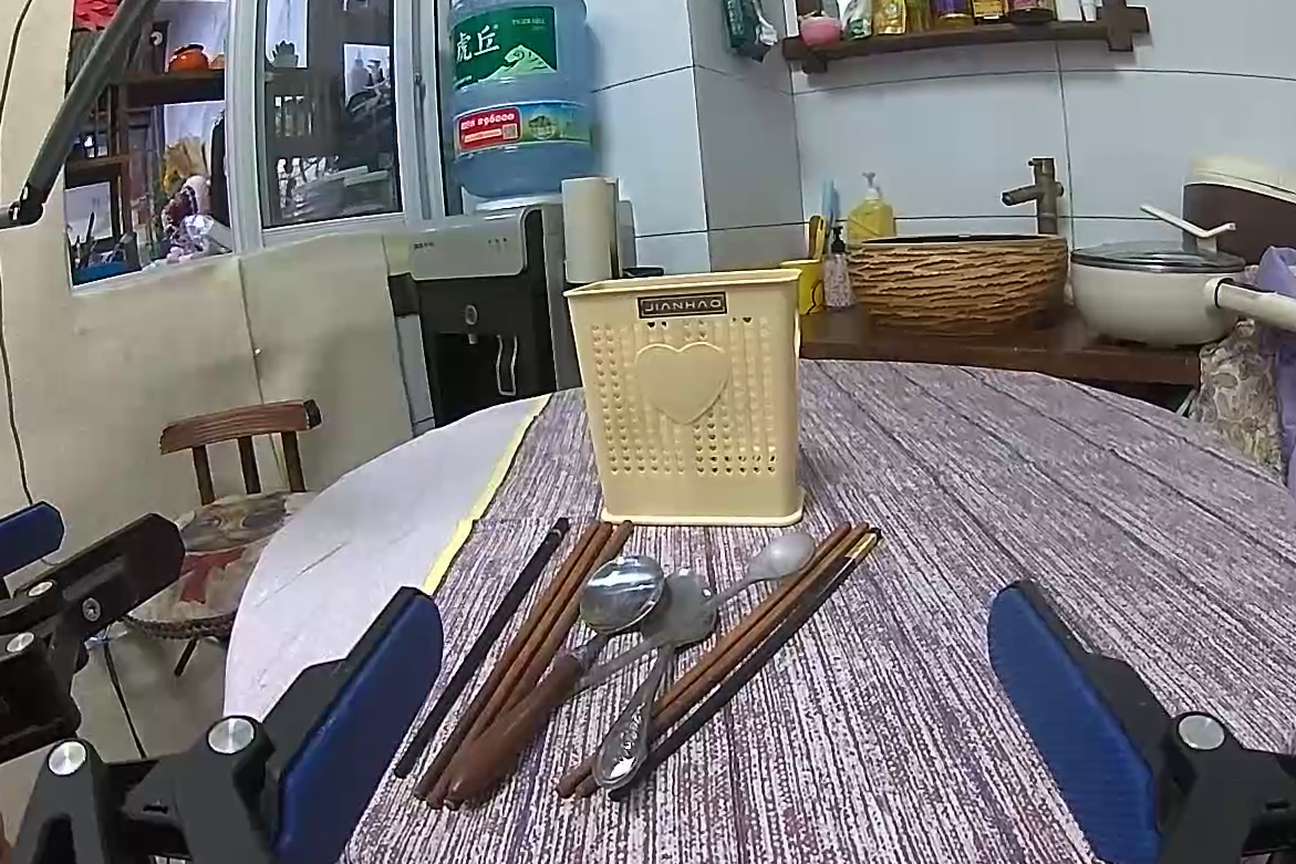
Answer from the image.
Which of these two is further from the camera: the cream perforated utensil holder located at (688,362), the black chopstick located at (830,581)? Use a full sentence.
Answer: Checking the cream perforated utensil holder located at (688,362) against the black chopstick located at (830,581), the farther from the camera turns out to be the cream perforated utensil holder.
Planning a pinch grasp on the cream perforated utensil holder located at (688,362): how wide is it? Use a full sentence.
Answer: The cream perforated utensil holder located at (688,362) measures 132 mm across.
